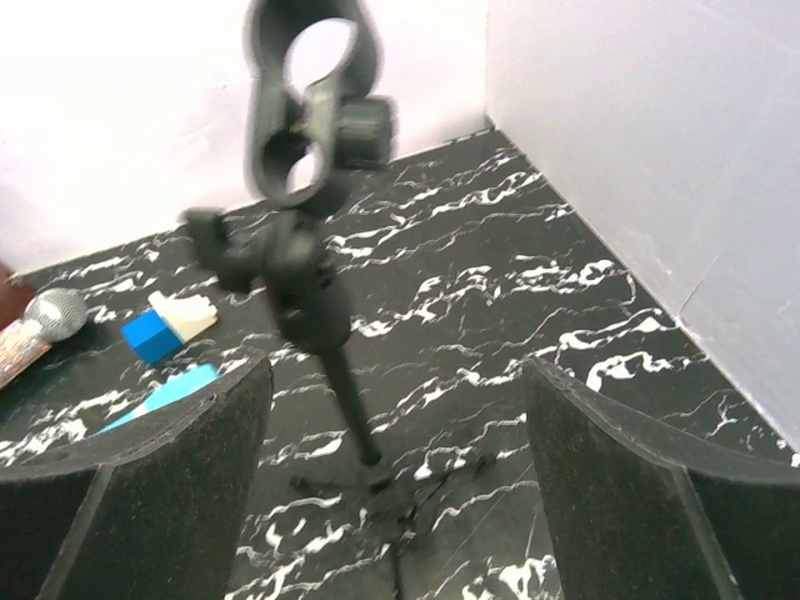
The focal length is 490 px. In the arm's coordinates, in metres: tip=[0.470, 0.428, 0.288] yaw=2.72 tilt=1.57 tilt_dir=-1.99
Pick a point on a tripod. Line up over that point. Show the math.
Tripod: pixel (348, 125)
Where the gripper would land: (425, 572)
Error right in the picture ≈ -0.006 m
Error up in the picture ≈ 0.027 m
Picture right, in the arm's axes = (cos(yaw), sin(yaw)) = (cos(2.72), sin(2.72)) = (-0.912, 0.409)
Picture up, in the arm's axes = (-sin(yaw), cos(yaw)) = (-0.409, -0.912)
Move = error right × picture right + error up × picture up = -0.006 × (-0.912, 0.409) + 0.027 × (-0.409, -0.912) = (-0.006, -0.027) m
Goal = tip + move = (0.470, 0.428) + (-0.006, -0.027) = (0.464, 0.401) m
Length of the move = √((-0.006)² + (-0.027)²) = 0.028 m
Lined up before the move (within 0.02 m)? 0.028 ≥ 0.02, so no
